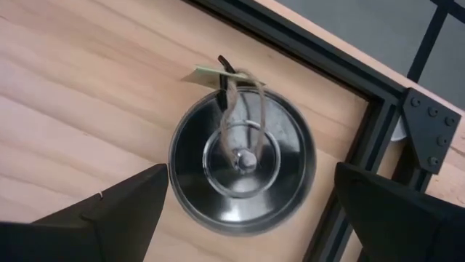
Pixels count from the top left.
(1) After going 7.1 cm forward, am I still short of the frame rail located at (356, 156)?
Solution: Yes
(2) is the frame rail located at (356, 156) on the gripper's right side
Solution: Yes
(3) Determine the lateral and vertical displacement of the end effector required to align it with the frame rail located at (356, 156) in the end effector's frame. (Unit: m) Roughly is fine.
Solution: Shift 0.11 m right and 0.04 m down.
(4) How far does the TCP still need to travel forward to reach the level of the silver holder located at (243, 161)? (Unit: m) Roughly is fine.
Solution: 0.01 m or so.
